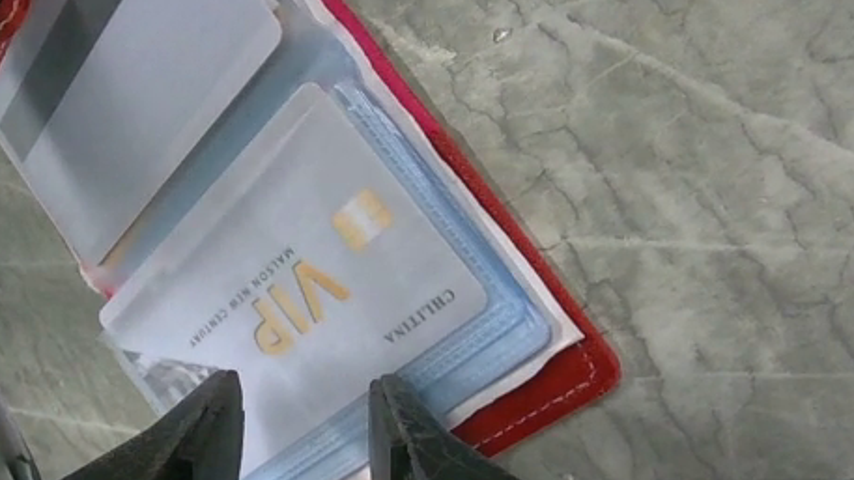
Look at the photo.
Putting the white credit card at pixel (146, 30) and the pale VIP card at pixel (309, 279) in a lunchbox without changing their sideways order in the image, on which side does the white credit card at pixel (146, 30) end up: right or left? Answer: left
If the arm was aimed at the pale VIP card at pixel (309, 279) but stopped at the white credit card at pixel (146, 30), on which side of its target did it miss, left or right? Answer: left
